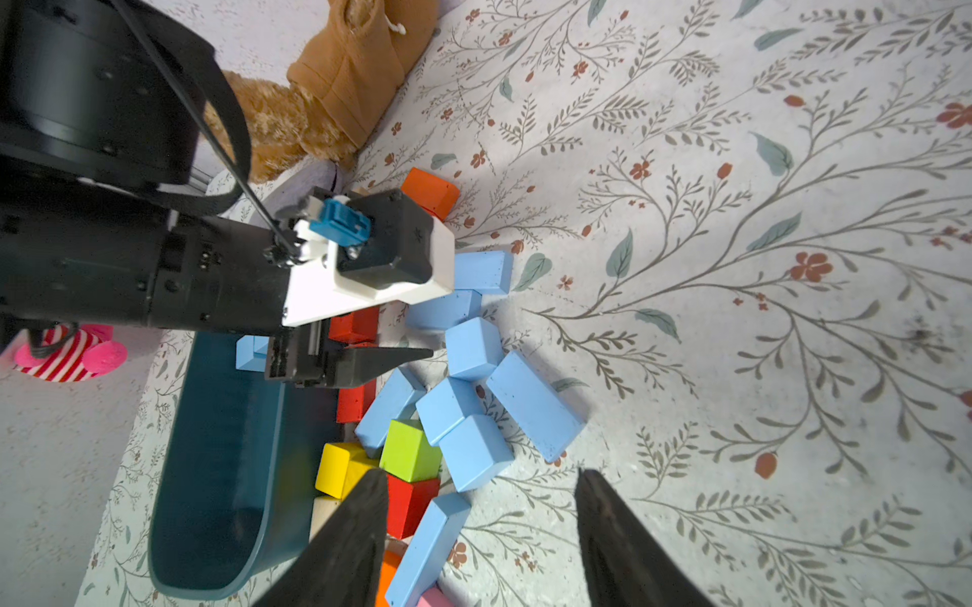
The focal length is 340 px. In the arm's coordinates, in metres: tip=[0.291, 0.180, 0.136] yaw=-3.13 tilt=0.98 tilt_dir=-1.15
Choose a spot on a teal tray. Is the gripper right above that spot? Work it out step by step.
Teal tray: pixel (226, 446)
Spot straight below the gripper: (597, 472)
Error right in the picture ≈ -0.356 m
Error up in the picture ≈ 0.013 m
Picture right, in the arm's axes = (cos(yaw), sin(yaw)) = (cos(-3.13), sin(-3.13)) = (-1.000, -0.012)
Picture up, in the arm's axes = (-sin(yaw), cos(yaw)) = (0.012, -1.000)
Move = error right × picture right + error up × picture up = -0.356 × (-1.000, -0.012) + 0.013 × (0.012, -1.000) = (0.356, -0.009) m
Target = tip + move = (0.291, 0.180) + (0.356, -0.009) = (0.647, 0.171) m
Distance to move = √(0.356² + (-0.009)²) = 0.356 m
Lined up (within 0.02 m)? 0.356 ≥ 0.02, so no
